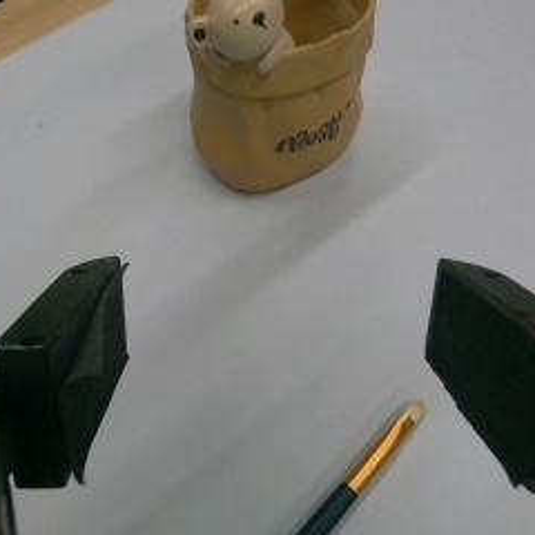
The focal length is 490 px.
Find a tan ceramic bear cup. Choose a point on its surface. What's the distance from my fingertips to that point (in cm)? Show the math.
Where the fingertips would meet: pixel (271, 300), depth ≈ 11.4 cm
Tan ceramic bear cup: pixel (277, 50), depth ≈ 17.6 cm
Ahead = object depth - fingertip depth = 17.6 - 11.4 = 6.2 cm
Right of the fingertips ≈ 0.8 cm
Down from the fingertips ≈ -8.7 cm
Total distance = √(ahead² + right² + down²) = √(6.2² + 0.8² + (-8.7)²) = 10.7 cm
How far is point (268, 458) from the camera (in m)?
0.18
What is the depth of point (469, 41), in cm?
29.1
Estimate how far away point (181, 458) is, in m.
0.18
